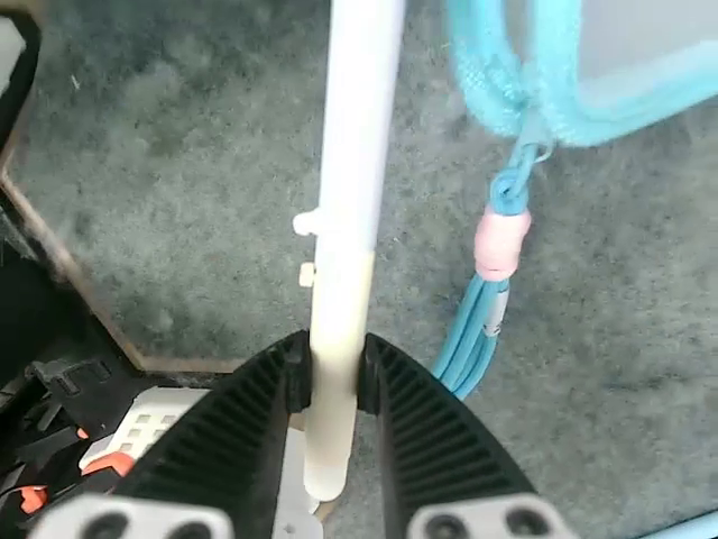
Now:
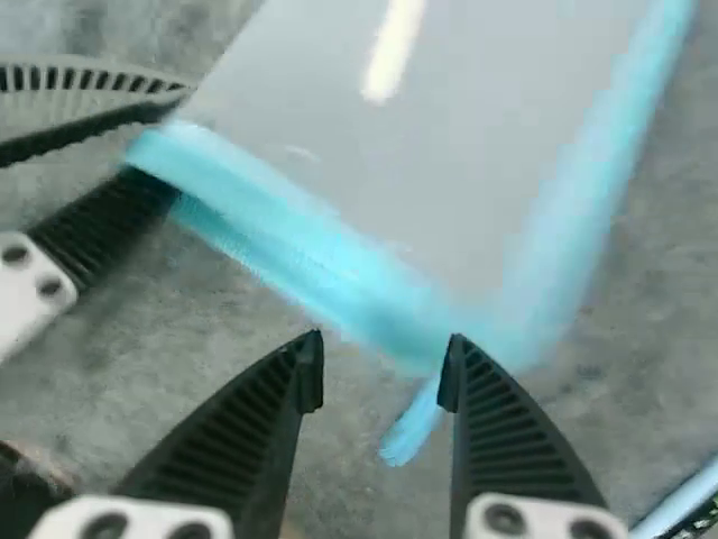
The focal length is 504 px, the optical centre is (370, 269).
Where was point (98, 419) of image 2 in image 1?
[138, 212]
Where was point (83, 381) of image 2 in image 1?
[139, 159]
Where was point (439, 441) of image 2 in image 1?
[497, 385]
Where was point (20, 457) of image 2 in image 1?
[25, 220]
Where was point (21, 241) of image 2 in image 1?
out of view
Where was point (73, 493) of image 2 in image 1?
[74, 286]
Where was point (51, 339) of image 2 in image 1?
[119, 92]
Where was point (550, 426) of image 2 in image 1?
on the gripper
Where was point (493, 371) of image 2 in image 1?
on the gripper
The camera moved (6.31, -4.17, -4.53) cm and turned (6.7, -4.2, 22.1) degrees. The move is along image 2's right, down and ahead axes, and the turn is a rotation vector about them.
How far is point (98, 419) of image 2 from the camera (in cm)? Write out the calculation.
Same point in image 1: (138, 212)
Lens distortion: small
With the camera's turn undone = (138, 212) rotated by (-6.7, 4.2, -22.1) degrees = (187, 353)
Disparity in x = 187 - 98 = 89 px
Pixels from centre = 187 - 370 = -183 px
Depth = (focal length * move right - pixels from centre * move ahead) / disparity = (504 * 6.31 - (-183) * (-4.53)) / 89 = (3180.24 - 828.99) / 89 = 2351.25 / 89 = 26.4 cm
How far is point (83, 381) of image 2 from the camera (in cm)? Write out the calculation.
Same point in image 1: (139, 159)
Lens distortion: small
With the camera's turn undone = (139, 159) rotated by (-6.7, 4.2, -22.1) degrees = (171, 304)
Disparity in x = 171 - 83 = 88 px
Pixels from centre = 171 - 370 = -199 px
Depth = (focal length * move right - pixels from centre * move ahead) / disparity = (504 * 6.31 - (-199) * (-4.53)) / 88 = (3180.24 - 901.47) / 88 = 2278.77 / 88 = 25.9 cm
